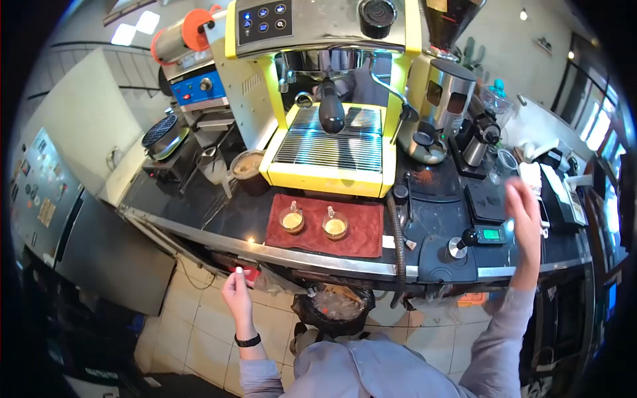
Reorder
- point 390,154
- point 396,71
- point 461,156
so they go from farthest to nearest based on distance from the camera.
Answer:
1. point 461,156
2. point 390,154
3. point 396,71

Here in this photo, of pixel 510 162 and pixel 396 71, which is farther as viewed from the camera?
pixel 510 162

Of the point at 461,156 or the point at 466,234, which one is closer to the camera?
the point at 466,234

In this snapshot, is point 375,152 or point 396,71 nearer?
point 396,71

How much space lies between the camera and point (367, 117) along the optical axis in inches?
21.79

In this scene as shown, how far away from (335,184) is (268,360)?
0.420 meters

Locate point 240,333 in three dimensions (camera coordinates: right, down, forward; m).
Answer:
(-0.166, 0.273, 0.326)

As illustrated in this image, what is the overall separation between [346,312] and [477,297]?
78.4cm

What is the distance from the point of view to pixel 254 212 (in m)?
0.548

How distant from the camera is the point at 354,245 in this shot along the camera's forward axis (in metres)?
0.463

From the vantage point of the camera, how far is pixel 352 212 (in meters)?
0.513

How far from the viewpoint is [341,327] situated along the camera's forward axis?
2.937 feet

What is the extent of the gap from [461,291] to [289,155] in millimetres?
766

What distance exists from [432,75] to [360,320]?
3.578 feet

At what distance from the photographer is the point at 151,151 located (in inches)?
21.06

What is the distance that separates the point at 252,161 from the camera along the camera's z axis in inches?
20.99

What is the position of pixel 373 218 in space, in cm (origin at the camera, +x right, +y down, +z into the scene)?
(12.7, 4.7, 49.6)

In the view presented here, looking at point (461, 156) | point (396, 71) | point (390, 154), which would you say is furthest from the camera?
point (461, 156)

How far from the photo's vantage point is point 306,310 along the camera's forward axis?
0.983 m

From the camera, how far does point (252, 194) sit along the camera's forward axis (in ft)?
1.889

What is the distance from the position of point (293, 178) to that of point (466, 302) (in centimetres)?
114.1

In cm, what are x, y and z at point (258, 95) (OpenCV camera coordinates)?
(-20.3, -32.9, 56.7)

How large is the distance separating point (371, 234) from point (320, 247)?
12.5 centimetres
